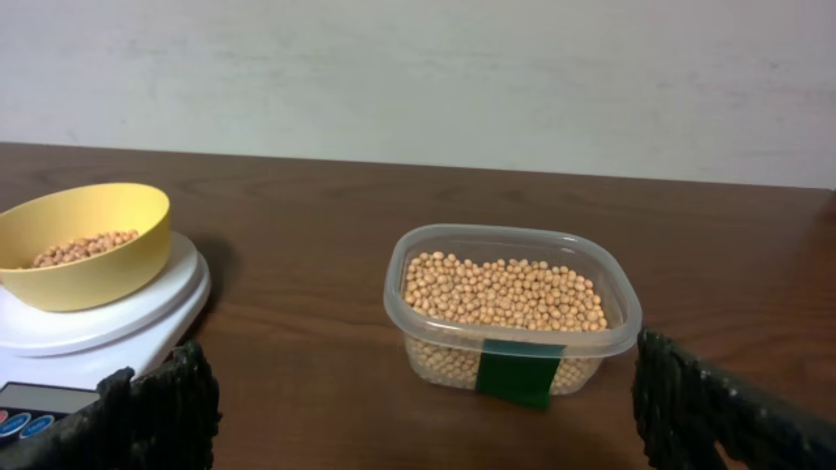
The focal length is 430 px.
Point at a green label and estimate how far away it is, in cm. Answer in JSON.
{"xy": [515, 376], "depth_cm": 26.1}
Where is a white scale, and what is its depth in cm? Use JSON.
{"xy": [65, 350], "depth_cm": 27.2}
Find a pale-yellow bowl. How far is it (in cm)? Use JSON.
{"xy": [85, 210], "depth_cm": 33.9}
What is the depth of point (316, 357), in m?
0.310
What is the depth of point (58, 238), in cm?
33.0
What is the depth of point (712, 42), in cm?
51.6
